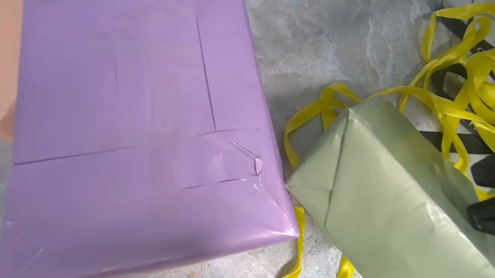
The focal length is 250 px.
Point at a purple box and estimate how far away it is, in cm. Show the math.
Location: (145, 185)
Endpoints: (14, 132), (259, 77)
Size in the image = sqrt((259 - 14)^2 + (132 - 77)^2) = 251 px
Actual size ≈ 16.2 cm
Depth = focal length * actual size / size in the image = 250 * 16.2 / 251 = 16.1 cm
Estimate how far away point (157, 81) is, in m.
0.171
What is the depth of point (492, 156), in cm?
16.7
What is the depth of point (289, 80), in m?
0.326
